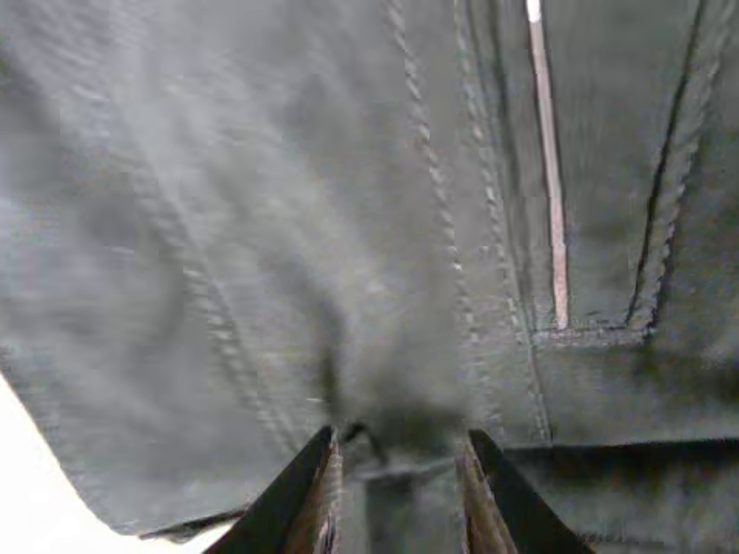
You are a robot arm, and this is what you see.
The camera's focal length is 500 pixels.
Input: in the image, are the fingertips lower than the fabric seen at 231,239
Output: yes
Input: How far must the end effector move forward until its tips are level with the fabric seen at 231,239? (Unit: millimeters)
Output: 27
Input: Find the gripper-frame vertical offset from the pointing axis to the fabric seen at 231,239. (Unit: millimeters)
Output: 33 up
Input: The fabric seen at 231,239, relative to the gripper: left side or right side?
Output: left
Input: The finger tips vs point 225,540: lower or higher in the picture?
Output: higher
